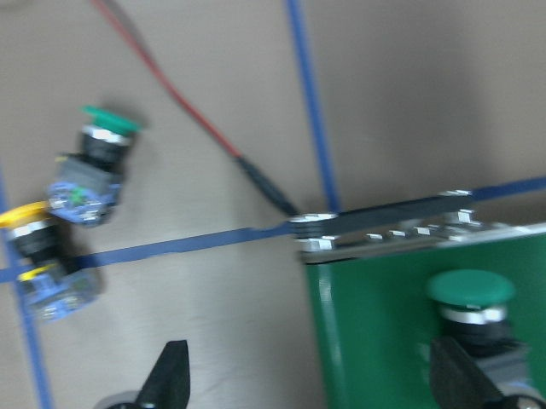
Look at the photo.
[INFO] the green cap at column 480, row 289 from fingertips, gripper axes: 10.4 centimetres to the right, 0.3 centimetres up, 6.6 centimetres forward
